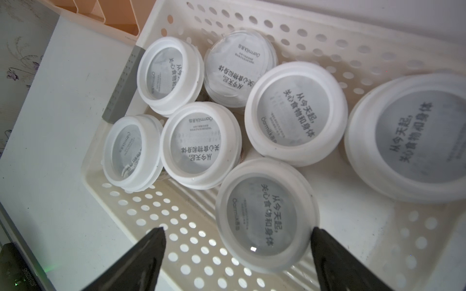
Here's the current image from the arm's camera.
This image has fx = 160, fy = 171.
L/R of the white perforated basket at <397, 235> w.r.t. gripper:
right
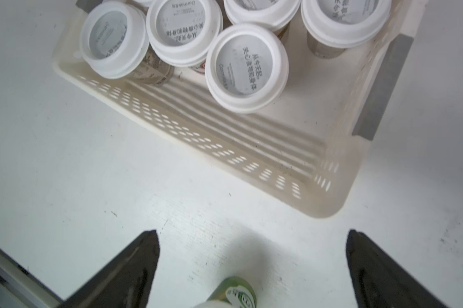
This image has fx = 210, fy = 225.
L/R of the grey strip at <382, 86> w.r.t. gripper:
right
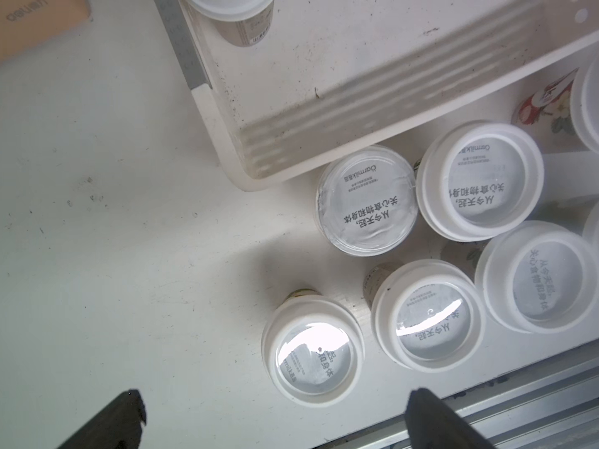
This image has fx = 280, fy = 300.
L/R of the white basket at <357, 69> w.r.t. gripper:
right
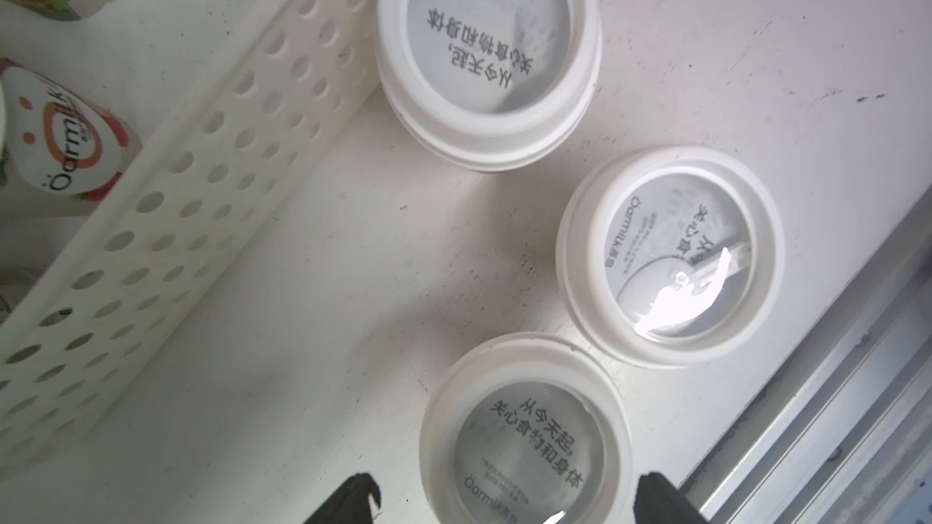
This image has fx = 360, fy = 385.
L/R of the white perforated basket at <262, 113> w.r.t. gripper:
left
